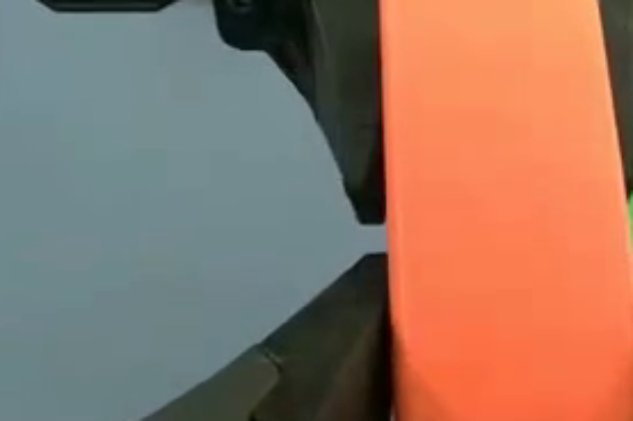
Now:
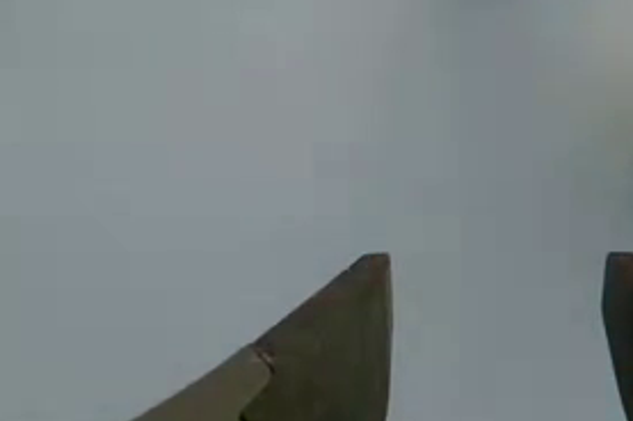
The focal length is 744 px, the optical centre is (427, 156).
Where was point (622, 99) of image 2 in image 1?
hidden
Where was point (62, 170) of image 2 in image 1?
[13, 278]
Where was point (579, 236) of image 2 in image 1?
hidden
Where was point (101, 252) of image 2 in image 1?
[47, 366]
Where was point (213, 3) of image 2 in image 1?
[177, 98]
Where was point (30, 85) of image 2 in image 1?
out of view
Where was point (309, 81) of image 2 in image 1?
[269, 178]
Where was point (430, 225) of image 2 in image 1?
hidden
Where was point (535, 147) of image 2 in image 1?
hidden
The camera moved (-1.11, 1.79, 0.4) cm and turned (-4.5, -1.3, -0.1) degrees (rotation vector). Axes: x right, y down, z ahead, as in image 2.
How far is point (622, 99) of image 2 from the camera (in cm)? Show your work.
Same point in image 1: hidden, so can't triangulate
Estimated depth: about 40.5 cm
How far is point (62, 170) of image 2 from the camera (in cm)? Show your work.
Same point in image 1: (13, 278)
Lens distortion: small
Without the rotation = (13, 278) rotated by (4.5, 1.3, 0.1) degrees = (39, 217)
Parallax in y = 217 - 170 = 47 px
Pixels from centre = 217 - 156 = 61 px
Depth = (focal length * move down - pixels from centre * move ahead) / parallax = (744 * 1.79 - 61 * 0.4) / 47 = (1331.76 - 24.4) / 47 = 1307.36 / 47 = 27.8 cm
